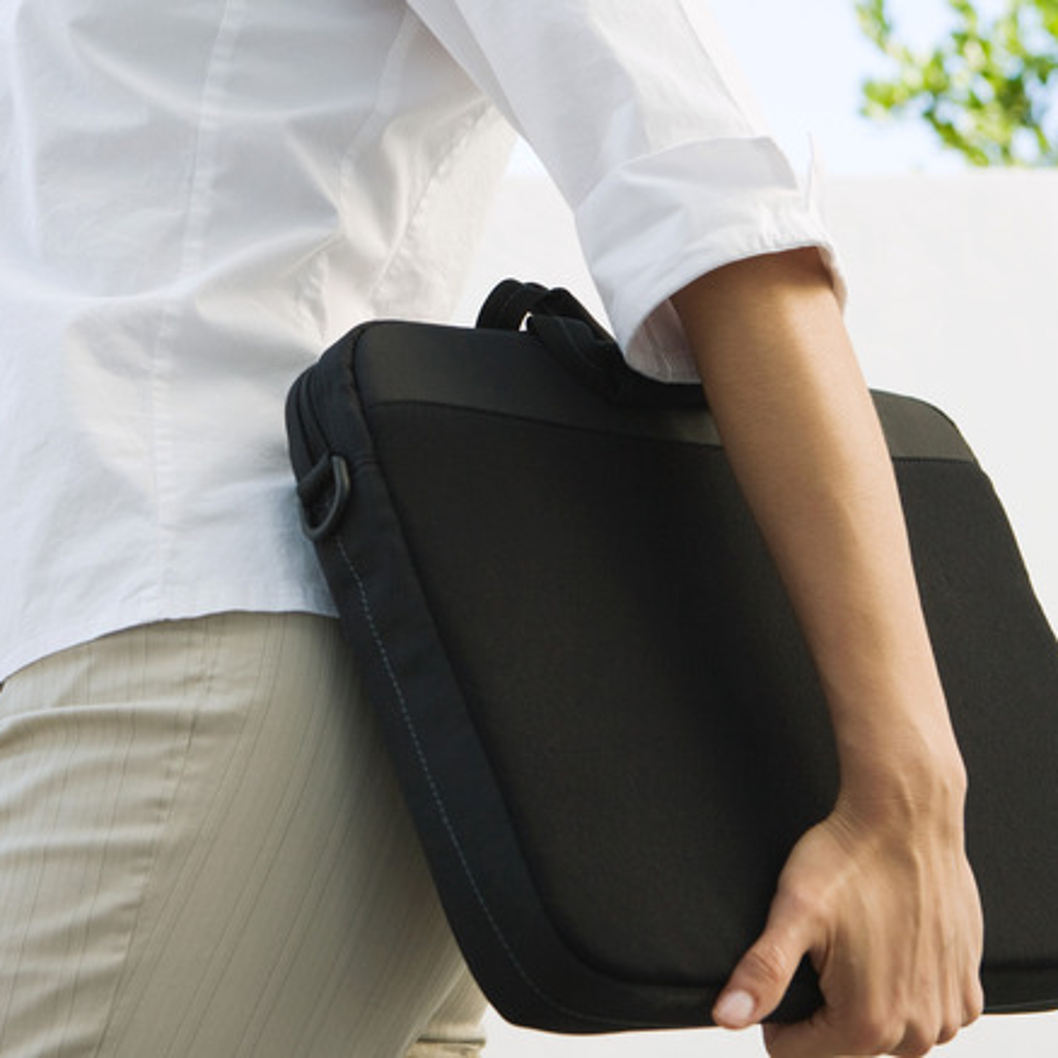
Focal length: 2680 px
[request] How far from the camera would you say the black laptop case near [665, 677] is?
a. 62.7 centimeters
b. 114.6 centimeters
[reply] b.
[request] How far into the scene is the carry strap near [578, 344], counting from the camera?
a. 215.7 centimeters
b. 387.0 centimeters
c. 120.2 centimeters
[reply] c.
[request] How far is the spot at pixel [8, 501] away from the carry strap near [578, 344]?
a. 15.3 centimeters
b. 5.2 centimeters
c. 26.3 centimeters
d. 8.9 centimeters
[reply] c.
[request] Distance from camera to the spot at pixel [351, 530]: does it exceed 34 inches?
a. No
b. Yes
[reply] b.
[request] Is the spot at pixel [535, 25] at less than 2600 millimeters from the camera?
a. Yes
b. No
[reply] a.
